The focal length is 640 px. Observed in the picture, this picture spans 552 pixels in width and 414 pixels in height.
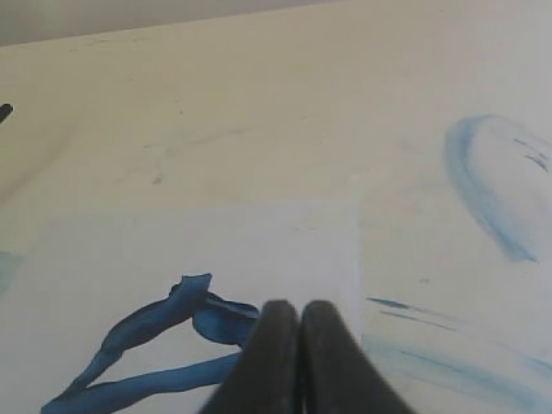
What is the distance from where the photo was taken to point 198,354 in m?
0.326

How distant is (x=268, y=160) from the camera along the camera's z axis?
1.518 ft

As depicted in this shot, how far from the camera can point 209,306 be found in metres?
0.353

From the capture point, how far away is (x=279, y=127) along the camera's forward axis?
0.500m

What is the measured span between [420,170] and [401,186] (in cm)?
2.1

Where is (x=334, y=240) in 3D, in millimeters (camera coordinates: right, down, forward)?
(35, 20, 382)

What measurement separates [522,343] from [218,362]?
14.6 centimetres

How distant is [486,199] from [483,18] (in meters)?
0.291

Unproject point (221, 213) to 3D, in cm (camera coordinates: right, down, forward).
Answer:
(-3.6, 0.4, 41.9)

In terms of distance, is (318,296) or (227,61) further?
(227,61)

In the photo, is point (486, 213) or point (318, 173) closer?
point (486, 213)

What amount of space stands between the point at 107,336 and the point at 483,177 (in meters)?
0.249

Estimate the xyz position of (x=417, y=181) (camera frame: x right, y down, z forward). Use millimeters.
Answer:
(93, -17, 418)

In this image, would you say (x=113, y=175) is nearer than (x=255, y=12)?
Yes

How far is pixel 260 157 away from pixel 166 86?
0.170m

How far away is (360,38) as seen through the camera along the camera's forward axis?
0.616 meters

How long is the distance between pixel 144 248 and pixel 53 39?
1.606 ft

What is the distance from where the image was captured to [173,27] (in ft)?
2.333

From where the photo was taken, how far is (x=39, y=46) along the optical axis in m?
0.719

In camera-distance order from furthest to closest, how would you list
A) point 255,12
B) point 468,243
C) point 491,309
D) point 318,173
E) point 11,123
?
point 255,12
point 11,123
point 318,173
point 468,243
point 491,309

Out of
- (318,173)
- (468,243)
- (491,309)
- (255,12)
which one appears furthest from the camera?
(255,12)

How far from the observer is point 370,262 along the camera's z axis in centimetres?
36.2

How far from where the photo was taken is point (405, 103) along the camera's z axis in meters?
0.502
